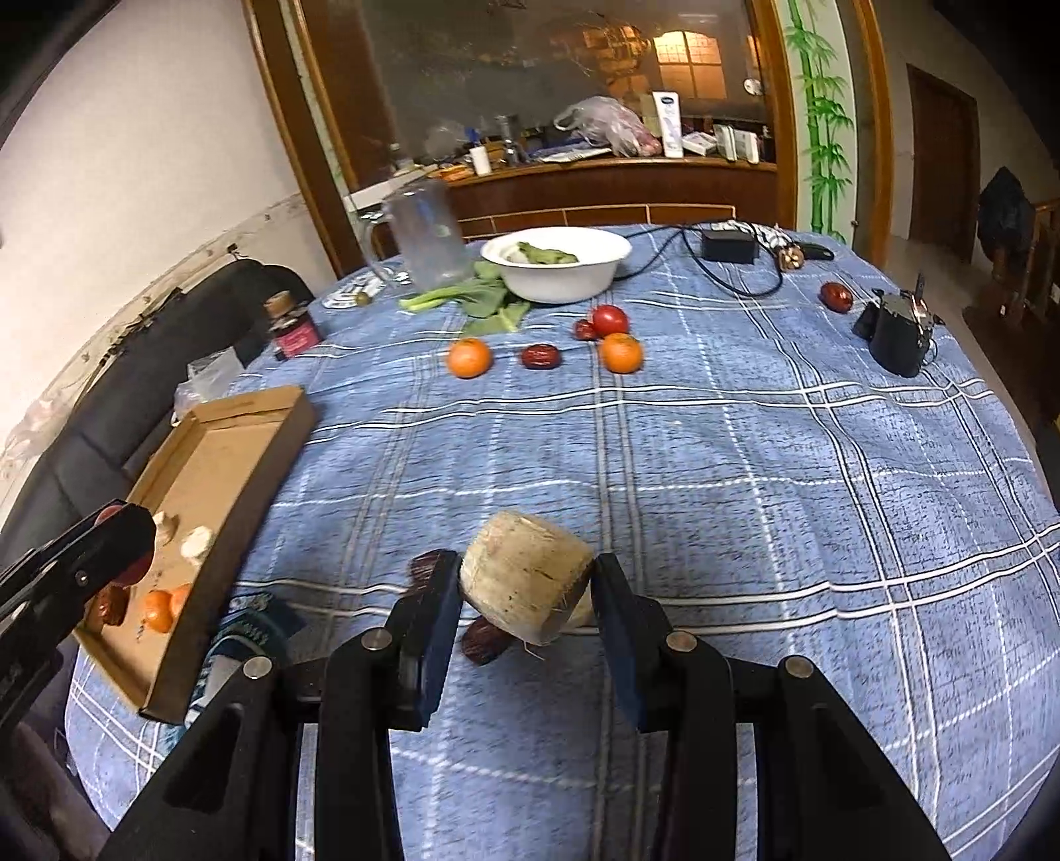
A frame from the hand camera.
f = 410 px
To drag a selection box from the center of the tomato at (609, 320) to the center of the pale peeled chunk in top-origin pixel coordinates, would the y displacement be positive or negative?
positive

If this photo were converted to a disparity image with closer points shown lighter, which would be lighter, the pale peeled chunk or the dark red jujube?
the pale peeled chunk

